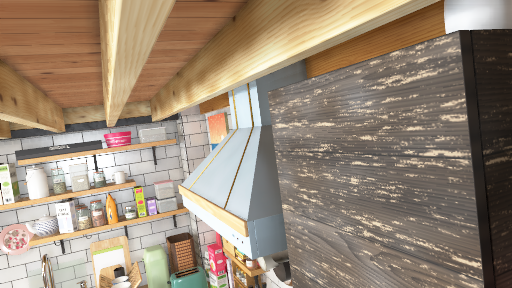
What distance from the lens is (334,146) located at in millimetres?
685

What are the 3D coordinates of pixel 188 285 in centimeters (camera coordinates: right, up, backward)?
(-50.2, -105.2, -263.4)

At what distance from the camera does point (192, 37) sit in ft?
3.832

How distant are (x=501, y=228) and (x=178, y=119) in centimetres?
278.3

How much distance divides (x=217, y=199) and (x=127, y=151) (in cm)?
199.4

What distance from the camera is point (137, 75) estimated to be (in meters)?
0.723

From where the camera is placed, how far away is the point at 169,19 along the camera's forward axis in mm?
956

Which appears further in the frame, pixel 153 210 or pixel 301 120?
pixel 153 210

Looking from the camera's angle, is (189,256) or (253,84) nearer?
(253,84)

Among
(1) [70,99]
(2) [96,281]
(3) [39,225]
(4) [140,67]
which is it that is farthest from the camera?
(2) [96,281]

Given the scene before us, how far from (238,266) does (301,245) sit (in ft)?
5.749

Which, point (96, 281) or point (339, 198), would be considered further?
point (96, 281)

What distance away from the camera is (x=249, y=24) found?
903mm

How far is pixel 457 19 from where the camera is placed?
579 millimetres

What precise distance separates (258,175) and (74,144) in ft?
6.635

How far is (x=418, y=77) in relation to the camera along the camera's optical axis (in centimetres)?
48.4

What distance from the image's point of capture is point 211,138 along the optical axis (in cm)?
287.6

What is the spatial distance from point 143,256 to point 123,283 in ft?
1.123

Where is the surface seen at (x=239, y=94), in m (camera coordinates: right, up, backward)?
(-0.070, 0.209, -1.496)

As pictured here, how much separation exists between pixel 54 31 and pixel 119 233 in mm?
2387

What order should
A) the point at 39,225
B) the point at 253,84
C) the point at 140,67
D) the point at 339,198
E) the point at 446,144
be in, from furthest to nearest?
the point at 39,225
the point at 253,84
the point at 339,198
the point at 140,67
the point at 446,144

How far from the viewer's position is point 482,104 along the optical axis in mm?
437

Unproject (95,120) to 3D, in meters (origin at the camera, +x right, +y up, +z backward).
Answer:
(-1.252, 0.183, -2.764)
